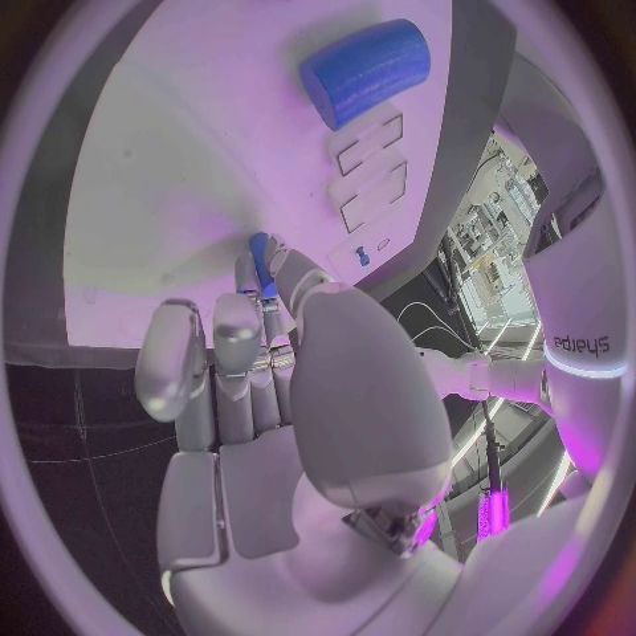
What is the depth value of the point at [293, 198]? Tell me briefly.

Approximately 126 mm.

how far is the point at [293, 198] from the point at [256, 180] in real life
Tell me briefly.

About 34 mm.

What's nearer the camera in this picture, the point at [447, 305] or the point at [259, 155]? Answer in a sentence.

The nearer one is the point at [259, 155].

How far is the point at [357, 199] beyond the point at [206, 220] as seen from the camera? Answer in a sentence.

I'd say 26 mm.

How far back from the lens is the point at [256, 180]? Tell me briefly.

Approximately 100 mm.

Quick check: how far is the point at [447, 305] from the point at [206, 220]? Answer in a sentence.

It comes to 864 mm.

